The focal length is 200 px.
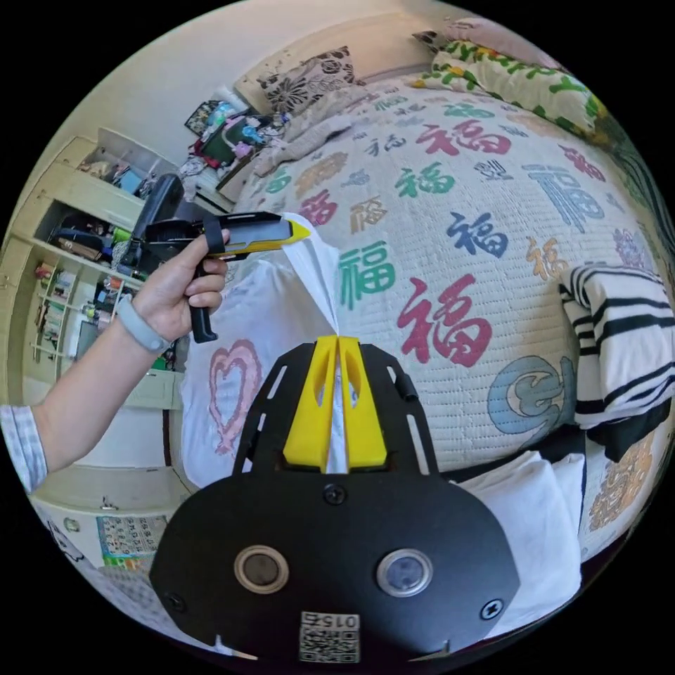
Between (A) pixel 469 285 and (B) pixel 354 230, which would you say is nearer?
(A) pixel 469 285

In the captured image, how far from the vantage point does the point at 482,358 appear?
0.617ft

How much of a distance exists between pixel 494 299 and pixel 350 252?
233mm

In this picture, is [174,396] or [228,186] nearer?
[228,186]

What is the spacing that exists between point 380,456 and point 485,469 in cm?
20.9

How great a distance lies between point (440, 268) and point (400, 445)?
0.807 feet

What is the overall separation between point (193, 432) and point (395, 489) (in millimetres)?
692

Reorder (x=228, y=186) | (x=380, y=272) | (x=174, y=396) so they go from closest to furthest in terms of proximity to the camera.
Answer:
(x=380, y=272), (x=228, y=186), (x=174, y=396)

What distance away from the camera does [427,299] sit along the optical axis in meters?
0.24

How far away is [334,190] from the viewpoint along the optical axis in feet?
1.25

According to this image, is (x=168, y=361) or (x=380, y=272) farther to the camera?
(x=168, y=361)

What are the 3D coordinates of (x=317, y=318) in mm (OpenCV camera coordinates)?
(-31, -41, 326)

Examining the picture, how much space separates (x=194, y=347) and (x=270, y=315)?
1.400ft

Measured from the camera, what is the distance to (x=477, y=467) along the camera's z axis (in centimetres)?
16.5

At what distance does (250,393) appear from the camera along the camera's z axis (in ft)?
1.23

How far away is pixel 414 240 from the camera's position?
0.835 feet

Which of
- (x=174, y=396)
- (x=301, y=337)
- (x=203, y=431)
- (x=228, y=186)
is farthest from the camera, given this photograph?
(x=174, y=396)

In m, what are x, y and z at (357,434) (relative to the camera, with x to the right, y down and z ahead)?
(0.008, 0.032, 0.065)

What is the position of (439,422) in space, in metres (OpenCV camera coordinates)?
(0.121, 0.092, 0.201)

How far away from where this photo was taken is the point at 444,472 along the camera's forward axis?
0.18 metres

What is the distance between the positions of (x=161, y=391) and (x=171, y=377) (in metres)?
0.18

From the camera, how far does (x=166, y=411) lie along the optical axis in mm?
1868

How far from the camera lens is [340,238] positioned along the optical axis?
1.096 feet
